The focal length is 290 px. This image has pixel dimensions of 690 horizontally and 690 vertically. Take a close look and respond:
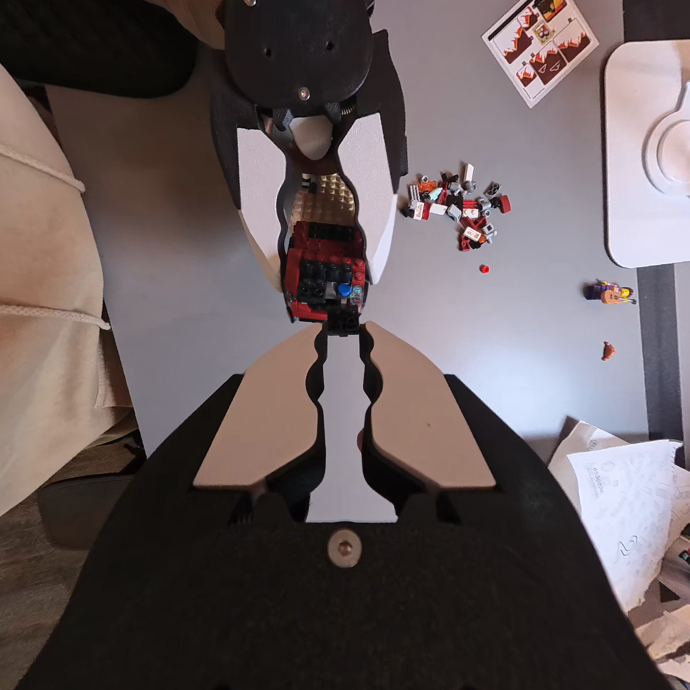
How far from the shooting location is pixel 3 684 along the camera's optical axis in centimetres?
107.3

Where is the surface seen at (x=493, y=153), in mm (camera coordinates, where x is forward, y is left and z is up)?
(298, -153, 197)

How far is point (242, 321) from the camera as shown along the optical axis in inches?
11.33

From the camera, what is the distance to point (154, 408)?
0.940 ft

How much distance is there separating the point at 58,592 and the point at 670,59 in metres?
2.006

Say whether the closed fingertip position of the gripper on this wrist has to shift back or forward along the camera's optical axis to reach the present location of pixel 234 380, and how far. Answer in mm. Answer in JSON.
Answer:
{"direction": "back", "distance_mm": 51}

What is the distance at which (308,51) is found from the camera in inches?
5.57

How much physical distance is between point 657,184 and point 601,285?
0.120 m

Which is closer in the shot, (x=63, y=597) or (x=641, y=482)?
(x=641, y=482)

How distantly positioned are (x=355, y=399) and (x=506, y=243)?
0.232 metres

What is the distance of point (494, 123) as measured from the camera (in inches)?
11.59

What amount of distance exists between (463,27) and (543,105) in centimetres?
10.9

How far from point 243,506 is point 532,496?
2.40 inches

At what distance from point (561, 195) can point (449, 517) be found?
38.0 centimetres

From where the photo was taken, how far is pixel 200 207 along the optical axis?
27.3cm

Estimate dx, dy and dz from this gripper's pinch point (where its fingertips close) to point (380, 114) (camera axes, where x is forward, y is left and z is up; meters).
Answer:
(0.010, -0.019, 0.115)

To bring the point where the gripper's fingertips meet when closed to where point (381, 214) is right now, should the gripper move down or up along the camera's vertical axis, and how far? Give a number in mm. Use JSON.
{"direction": "up", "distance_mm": 70}

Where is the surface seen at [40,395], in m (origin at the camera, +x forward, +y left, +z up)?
(0.244, 0.256, -0.043)

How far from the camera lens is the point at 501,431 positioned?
0.247 feet

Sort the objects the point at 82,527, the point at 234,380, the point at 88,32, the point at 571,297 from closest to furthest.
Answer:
the point at 234,380 → the point at 88,32 → the point at 571,297 → the point at 82,527

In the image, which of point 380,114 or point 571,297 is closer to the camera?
point 380,114

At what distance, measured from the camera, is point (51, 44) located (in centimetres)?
23.2

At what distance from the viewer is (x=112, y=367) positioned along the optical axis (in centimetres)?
29.4

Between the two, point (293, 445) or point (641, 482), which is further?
point (641, 482)

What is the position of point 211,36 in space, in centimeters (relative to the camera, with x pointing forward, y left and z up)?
(19.8, 9.1, 21.1)

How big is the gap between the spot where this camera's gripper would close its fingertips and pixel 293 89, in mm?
124

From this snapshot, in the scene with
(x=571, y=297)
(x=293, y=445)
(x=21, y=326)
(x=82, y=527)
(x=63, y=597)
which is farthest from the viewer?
(x=63, y=597)
